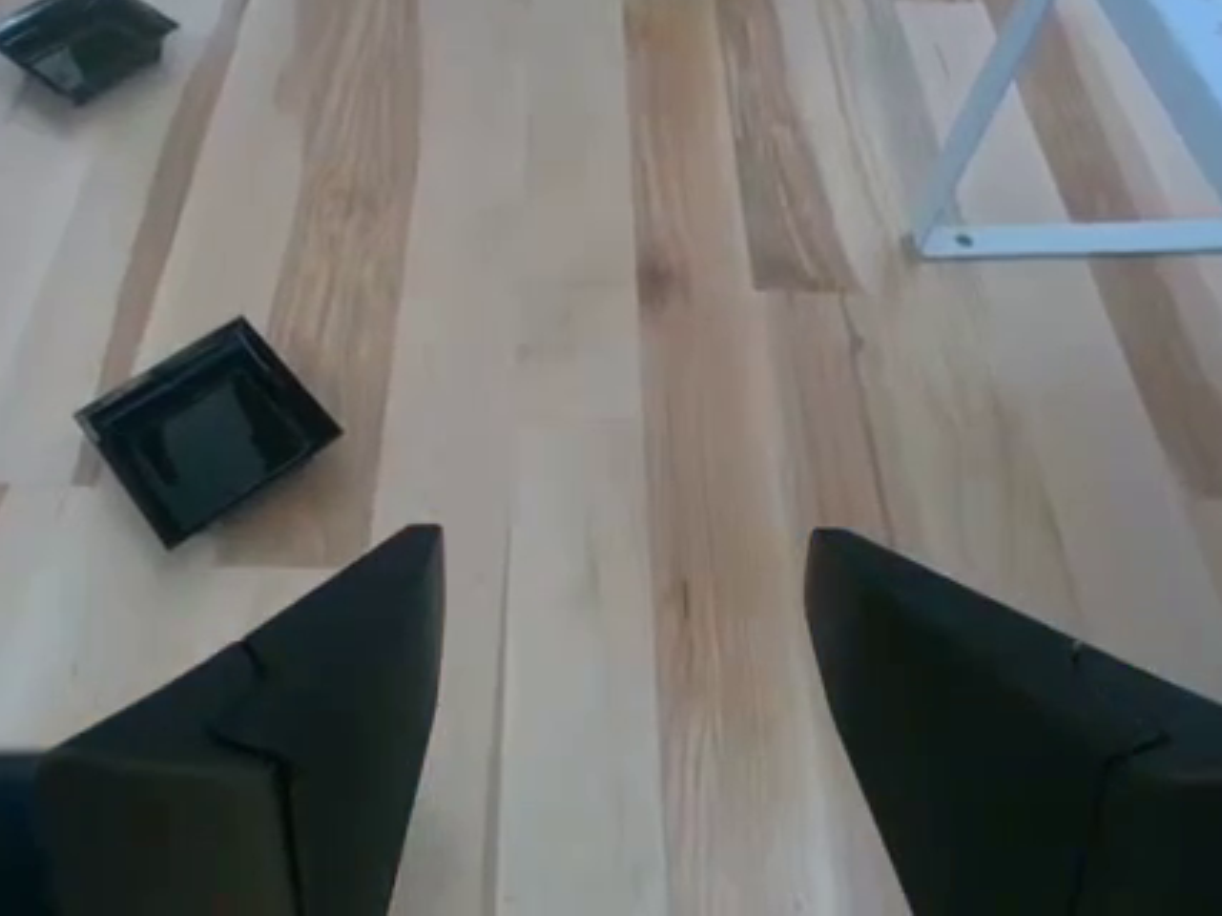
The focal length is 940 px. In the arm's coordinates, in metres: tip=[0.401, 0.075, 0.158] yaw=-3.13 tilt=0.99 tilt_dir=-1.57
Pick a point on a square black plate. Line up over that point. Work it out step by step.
Square black plate: at (210, 425)
Spot straight below the gripper: (574, 848)
Gap right in the image ~ -0.118 m
Gap up in the image ~ 0.124 m
Image right, in the arm's axes = (cos(yaw), sin(yaw)) = (cos(-3.13), sin(-3.13)) = (-1.000, -0.012)
Image up, in the arm's axes = (-sin(yaw), cos(yaw)) = (0.012, -1.000)
Move = gap right * image right + gap up * image up = -0.118 * (-1.000, -0.012) + 0.124 * (0.012, -1.000) = (0.119, -0.123) m
New position = tip + move = (0.401, 0.075) + (0.119, -0.123) = (0.520, -0.048) m
Length of the move = sqrt(0.119**2 + (-0.123)**2) = 0.171 m
Lined up already (within 0.02 m)? 0.171 >= 0.02, so no
